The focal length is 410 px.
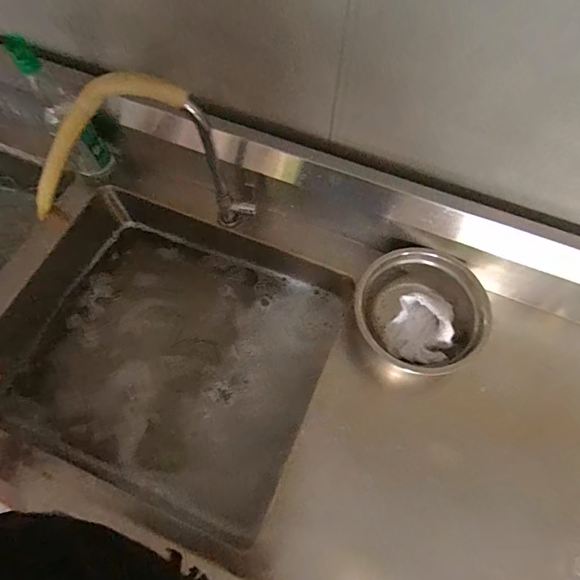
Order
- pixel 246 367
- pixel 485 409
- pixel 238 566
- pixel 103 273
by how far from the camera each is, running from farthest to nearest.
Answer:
pixel 103 273 → pixel 246 367 → pixel 485 409 → pixel 238 566

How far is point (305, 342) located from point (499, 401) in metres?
0.328

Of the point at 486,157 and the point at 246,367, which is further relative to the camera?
the point at 246,367

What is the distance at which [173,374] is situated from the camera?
2.392 ft

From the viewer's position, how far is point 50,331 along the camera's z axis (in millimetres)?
771

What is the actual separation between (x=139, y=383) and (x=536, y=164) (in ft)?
2.272

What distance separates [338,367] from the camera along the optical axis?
2.034ft

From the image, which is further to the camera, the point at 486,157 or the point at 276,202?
the point at 276,202

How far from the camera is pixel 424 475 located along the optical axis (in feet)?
1.915

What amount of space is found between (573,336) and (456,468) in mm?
278

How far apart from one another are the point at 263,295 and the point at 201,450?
297mm

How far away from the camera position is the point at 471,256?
614 millimetres

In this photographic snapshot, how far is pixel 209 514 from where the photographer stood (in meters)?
0.628

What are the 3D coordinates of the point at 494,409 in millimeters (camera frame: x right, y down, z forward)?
(312, 182, 622)

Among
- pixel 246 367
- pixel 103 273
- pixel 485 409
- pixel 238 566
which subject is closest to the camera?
pixel 238 566

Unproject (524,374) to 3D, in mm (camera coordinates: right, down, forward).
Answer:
(360, 129, 626)

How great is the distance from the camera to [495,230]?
568 millimetres

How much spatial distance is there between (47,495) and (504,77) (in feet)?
2.483

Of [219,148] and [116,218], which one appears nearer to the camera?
[219,148]

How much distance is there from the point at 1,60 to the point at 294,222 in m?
0.599

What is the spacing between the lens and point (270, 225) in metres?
0.715

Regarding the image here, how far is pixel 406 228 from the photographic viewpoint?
2.052ft

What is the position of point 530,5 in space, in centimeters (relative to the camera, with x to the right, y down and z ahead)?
(22.7, -26.9, 38.5)
